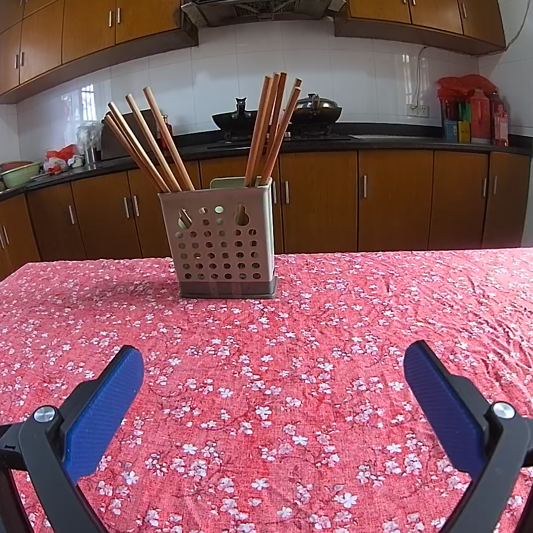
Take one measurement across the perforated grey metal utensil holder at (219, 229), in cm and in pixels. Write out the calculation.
Physical size ≈ 12.6 cm
Edges: (168, 241), (272, 237)
Size in the image = √((272 - 168)² + (241 - 237)²) = 104 px
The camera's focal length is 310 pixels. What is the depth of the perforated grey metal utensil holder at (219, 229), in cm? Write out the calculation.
Distance = focal length · physical size / size in the image = 310 · 12.6 / 104 = 37.6 cm
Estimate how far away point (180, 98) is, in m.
1.744
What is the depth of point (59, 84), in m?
1.636
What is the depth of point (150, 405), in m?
0.226
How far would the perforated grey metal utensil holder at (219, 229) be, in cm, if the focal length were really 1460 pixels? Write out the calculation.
Distance = focal length · physical size / size in the image = 1460 · 12.6 / 104 = 176.9 cm
